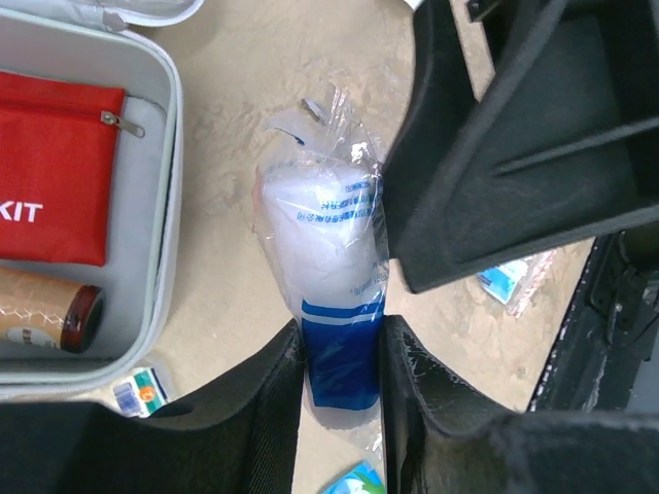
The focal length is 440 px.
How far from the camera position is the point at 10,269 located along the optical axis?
0.297 metres

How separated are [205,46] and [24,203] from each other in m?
0.195

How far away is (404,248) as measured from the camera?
108mm

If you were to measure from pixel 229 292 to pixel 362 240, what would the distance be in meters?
0.266

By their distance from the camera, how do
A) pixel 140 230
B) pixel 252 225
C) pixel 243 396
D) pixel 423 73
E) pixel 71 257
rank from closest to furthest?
1. pixel 243 396
2. pixel 423 73
3. pixel 71 257
4. pixel 140 230
5. pixel 252 225

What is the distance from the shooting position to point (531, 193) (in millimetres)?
112

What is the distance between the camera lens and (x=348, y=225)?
11.9 centimetres

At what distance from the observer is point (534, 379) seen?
43.8cm

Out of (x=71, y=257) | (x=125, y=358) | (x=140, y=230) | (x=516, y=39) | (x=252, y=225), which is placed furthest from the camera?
(x=252, y=225)

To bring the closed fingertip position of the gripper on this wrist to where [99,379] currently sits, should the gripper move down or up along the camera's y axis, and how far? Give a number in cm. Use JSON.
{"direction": "down", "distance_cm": 4.8}

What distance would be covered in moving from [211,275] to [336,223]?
268mm

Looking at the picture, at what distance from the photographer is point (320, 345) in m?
0.132

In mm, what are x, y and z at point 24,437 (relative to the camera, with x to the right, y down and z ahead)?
(-23, 14, 35)

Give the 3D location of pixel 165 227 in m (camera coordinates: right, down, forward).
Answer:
(-0.102, -0.012, 0.288)

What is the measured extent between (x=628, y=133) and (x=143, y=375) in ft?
1.074

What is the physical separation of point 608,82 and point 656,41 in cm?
1.5

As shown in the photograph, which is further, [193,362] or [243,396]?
[193,362]

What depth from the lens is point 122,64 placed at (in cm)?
32.3

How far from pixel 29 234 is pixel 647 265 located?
581 millimetres

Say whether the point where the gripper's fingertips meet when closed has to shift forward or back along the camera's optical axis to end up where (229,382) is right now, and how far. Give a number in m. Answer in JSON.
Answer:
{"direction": "back", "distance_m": 0.054}

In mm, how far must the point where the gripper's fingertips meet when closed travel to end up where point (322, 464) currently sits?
264

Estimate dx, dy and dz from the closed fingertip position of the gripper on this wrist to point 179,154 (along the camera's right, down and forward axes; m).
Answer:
(-0.103, -0.086, 0.149)

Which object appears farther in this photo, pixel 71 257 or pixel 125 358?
pixel 71 257

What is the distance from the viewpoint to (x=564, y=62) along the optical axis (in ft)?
0.370

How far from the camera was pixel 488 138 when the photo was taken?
0.110 meters

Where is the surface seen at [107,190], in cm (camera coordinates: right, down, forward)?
(-15.9, -4.0, 33.6)

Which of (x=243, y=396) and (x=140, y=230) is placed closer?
(x=243, y=396)
